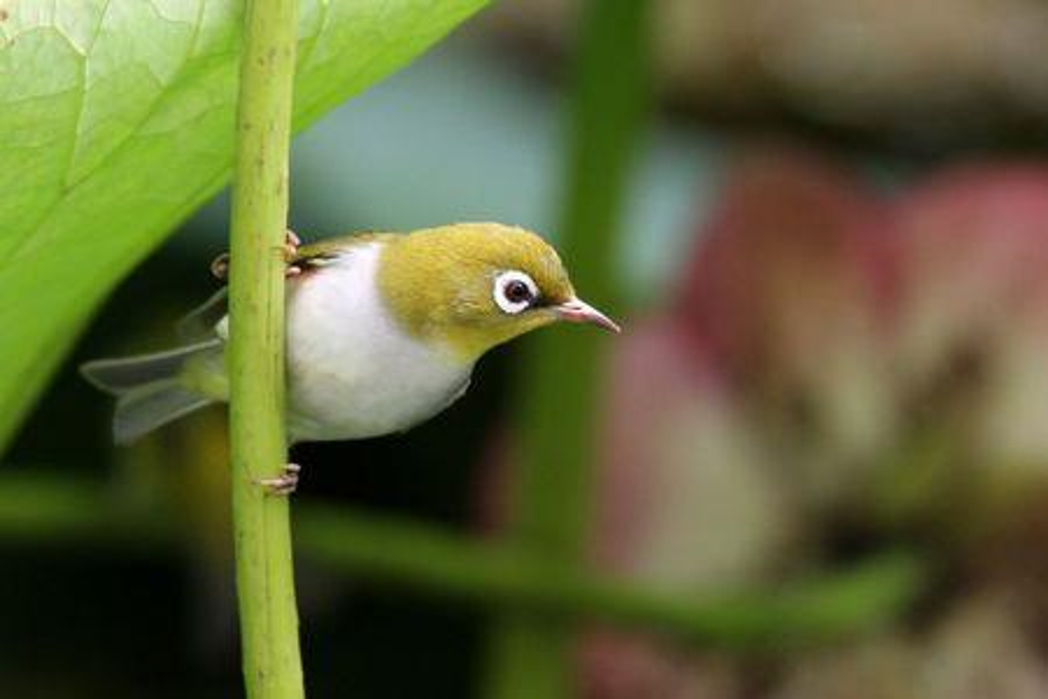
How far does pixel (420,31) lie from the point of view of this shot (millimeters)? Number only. 629
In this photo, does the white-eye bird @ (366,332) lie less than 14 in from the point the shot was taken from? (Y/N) N
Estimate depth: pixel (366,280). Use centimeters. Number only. 57.3
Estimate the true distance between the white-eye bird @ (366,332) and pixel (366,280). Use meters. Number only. 0.010
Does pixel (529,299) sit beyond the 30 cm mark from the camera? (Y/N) Y
